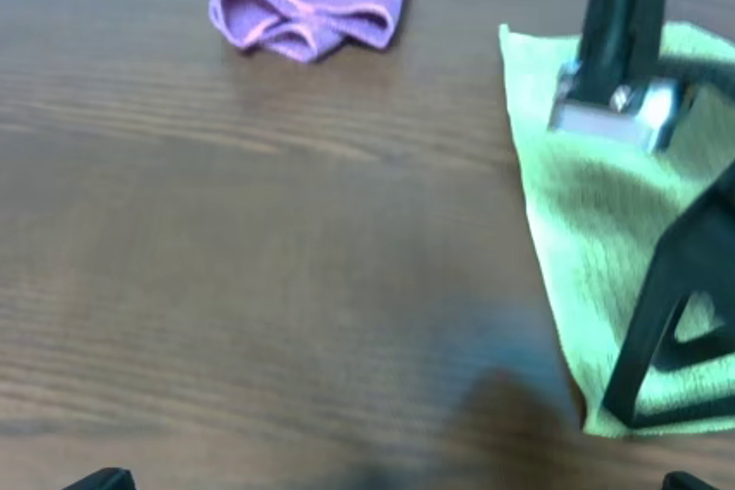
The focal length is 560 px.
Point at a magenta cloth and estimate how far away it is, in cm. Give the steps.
Location: (292, 23)
Edge pixels: (216, 26), (395, 26)
Apparent size = 395 - 216 = 179 px
Real size ≈ 12.2 cm
Distance = focal length * real size / apparent size = 560 * 12.2 / 179 = 38.2 cm
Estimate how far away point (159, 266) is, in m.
0.30
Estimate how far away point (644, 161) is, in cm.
34.0
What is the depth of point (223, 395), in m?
0.26
